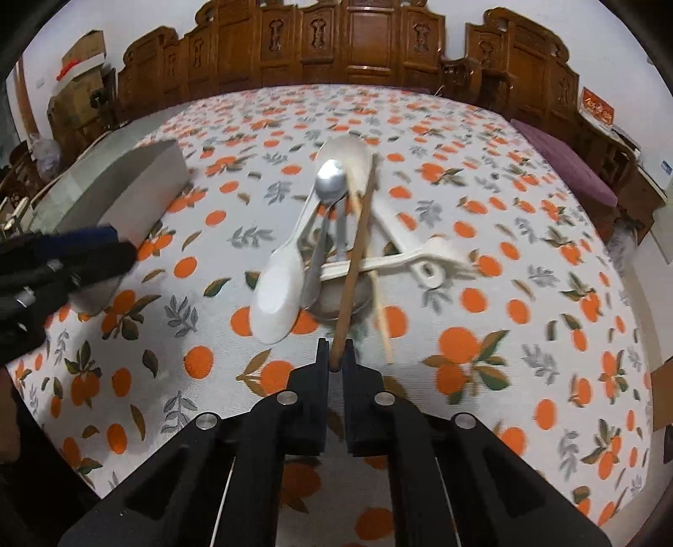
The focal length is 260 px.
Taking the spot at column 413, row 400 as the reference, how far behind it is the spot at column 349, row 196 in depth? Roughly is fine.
approximately 85 millimeters

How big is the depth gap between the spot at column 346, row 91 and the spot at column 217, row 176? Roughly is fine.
approximately 217 millimeters

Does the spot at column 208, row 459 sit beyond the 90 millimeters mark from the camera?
no

